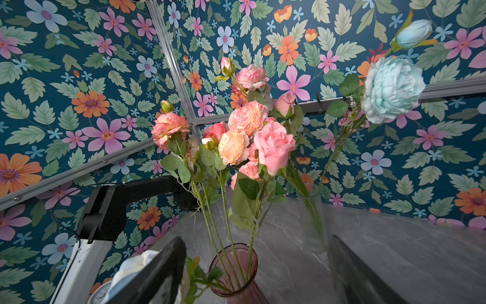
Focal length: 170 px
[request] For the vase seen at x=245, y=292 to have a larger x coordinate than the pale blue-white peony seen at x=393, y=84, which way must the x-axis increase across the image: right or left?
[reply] left
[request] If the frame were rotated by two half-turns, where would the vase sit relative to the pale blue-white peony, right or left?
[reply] left
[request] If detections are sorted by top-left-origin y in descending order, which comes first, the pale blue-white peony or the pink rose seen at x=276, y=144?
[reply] the pink rose
